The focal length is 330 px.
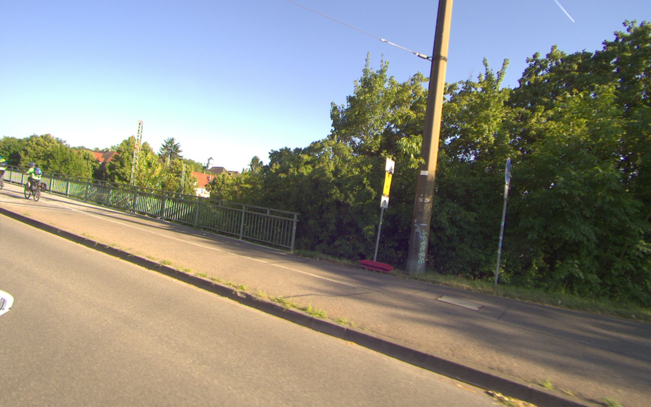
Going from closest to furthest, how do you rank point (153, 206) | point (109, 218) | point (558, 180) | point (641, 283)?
1. point (558, 180)
2. point (641, 283)
3. point (109, 218)
4. point (153, 206)

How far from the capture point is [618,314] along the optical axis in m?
7.29

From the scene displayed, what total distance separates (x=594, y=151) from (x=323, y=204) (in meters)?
7.05

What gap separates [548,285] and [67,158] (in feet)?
294

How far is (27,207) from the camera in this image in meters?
12.5

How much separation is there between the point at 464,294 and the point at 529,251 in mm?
3525

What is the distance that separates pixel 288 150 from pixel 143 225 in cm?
629

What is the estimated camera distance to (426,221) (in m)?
9.12

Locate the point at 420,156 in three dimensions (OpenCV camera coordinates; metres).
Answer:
(2.76, -1.59, 9.82)

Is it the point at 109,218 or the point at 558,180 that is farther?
the point at 109,218

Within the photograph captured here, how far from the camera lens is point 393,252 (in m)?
10.2

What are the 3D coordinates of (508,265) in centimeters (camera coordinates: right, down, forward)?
(521, 145, 960)

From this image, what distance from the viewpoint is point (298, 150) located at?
13.7m

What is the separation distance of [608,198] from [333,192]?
270 inches

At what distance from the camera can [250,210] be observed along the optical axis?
12593mm

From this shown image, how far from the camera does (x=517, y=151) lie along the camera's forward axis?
33.3 ft

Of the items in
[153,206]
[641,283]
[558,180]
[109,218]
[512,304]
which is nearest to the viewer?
[512,304]

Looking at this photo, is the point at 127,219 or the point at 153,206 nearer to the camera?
the point at 127,219

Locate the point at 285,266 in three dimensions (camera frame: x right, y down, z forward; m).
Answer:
(-0.99, 1.23, 7.97)

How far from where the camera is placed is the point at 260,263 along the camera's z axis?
25.8ft

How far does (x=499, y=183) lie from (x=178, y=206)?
11.6 m

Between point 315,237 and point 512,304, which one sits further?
point 315,237

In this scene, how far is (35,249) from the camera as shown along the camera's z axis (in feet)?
22.6
